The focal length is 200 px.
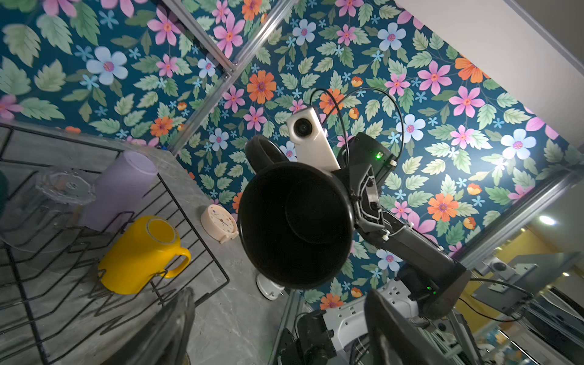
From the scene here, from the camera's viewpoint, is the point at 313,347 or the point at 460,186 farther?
the point at 460,186

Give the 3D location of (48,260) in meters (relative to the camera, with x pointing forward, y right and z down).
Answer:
(0.302, -0.345, 0.105)

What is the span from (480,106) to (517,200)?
0.301m

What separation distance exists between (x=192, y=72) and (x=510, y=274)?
115.5 centimetres

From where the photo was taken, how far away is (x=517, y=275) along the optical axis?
0.590 metres

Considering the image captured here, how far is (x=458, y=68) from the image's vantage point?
660 mm

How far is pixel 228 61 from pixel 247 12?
15.5 cm

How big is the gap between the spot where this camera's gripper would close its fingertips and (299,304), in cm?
73.9

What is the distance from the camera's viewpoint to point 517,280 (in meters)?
0.575

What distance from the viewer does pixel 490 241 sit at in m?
0.637

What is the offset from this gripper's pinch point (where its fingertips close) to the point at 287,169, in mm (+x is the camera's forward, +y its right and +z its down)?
(57, 6, -62)

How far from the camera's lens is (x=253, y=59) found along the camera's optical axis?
2.658 feet

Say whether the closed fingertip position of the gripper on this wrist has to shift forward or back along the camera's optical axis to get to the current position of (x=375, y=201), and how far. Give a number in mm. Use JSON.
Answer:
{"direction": "forward", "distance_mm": 121}

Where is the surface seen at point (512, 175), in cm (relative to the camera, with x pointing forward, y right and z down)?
(64.0, 73.2, -2.9)

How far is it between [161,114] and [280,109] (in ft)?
1.401

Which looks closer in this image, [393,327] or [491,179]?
[393,327]

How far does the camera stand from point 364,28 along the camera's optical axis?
721mm

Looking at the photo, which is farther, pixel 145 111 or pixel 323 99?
pixel 323 99

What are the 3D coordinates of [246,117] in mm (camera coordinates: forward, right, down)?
(825, -138, -253)

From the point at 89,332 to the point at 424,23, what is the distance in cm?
109.0

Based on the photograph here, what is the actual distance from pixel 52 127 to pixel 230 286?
576 mm

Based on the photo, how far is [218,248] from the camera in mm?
629

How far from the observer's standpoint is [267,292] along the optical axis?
0.622 metres

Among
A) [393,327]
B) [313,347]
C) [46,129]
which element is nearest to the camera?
[393,327]

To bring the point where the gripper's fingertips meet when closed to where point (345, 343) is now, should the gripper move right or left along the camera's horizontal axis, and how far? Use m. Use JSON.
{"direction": "right", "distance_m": 0.136}

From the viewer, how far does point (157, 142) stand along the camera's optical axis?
0.795m

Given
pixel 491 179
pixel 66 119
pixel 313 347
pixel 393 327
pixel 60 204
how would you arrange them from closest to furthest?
pixel 393 327, pixel 60 204, pixel 313 347, pixel 66 119, pixel 491 179
